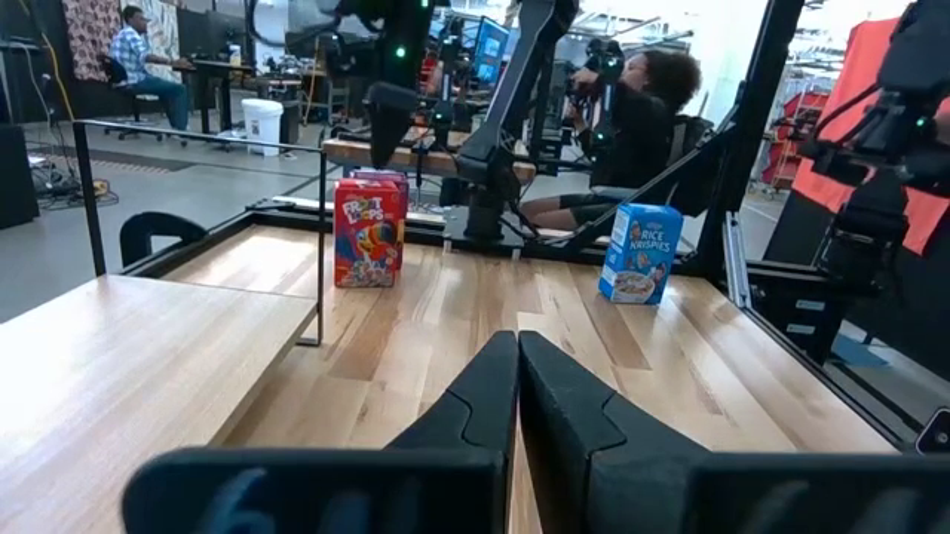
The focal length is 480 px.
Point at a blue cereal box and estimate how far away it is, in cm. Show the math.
Position in the image: (647, 224)
Edges: (629, 304), (652, 207)
Apparent span = √((652 − 629)² + (304 − 207)²) = 100 px
Physical span ≈ 12.9 cm
Depth = focal length × physical span ÷ apparent span = 480 × 12.9 ÷ 100 = 61.9 cm
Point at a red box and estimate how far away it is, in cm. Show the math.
Position in the image: (367, 200)
Edges: (369, 181), (369, 287)
Apparent span = 287 − 181 = 106 px
Physical span ≈ 12.8 cm
Depth = focal length × physical span ÷ apparent span = 480 × 12.8 ÷ 106 = 58.0 cm
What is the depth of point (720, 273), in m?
0.759
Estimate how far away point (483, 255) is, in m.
0.747
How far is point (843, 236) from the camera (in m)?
0.777
